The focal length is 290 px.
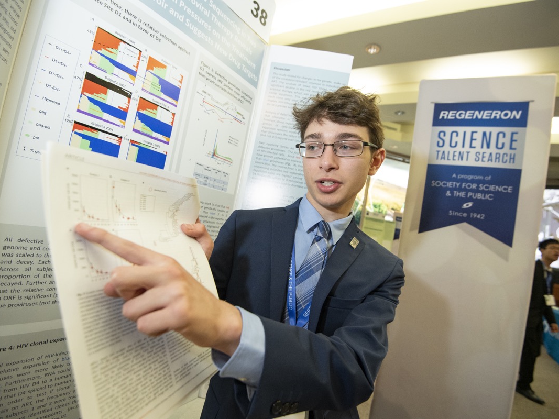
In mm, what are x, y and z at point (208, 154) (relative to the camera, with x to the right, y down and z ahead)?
(-378, -293, 1551)

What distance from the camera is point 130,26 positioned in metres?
1.14

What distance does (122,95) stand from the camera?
111cm

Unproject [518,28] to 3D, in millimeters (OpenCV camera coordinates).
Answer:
(2504, -1902, 3055)

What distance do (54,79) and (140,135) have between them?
0.32m

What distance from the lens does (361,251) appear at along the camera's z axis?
3.76 feet

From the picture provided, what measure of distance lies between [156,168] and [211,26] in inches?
45.9

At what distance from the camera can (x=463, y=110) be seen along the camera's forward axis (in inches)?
73.4

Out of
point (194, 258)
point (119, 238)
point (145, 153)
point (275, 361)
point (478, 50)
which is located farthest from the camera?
point (478, 50)

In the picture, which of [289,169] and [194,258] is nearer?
[194,258]

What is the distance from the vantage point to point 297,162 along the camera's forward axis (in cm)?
182

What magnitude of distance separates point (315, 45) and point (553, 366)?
612 cm

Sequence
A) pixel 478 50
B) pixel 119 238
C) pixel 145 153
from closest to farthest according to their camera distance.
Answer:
1. pixel 119 238
2. pixel 145 153
3. pixel 478 50

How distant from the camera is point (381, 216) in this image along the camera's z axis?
226 inches

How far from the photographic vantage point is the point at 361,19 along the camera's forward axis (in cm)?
332

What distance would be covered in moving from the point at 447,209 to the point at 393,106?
3925 mm

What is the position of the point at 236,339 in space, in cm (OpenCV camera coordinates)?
(-9, 27, 60)

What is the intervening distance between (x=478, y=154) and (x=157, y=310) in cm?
203

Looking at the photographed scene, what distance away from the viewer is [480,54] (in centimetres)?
367

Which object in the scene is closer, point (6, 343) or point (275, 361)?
point (275, 361)

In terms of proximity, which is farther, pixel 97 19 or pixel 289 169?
pixel 289 169

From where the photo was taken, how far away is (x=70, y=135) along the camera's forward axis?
0.99 meters

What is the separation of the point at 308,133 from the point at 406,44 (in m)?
3.18
